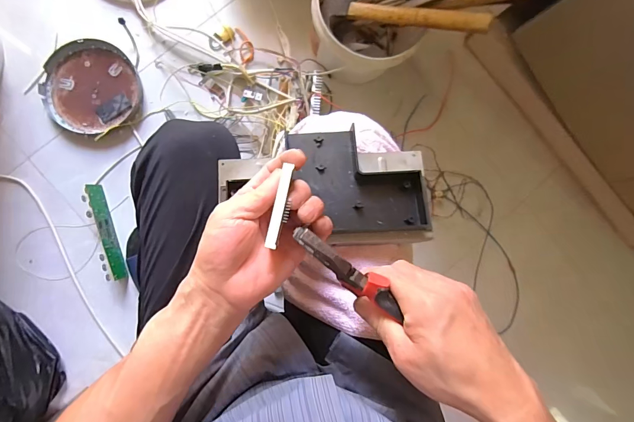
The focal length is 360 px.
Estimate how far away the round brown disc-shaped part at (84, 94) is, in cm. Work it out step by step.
Edges: (38, 88), (142, 88)
Real span ~ 22.6 cm
Apparent span = 142 - 38 = 104 px
Depth = focal length * real span / apparent span = 360 * 22.6 / 104 = 78.2 cm
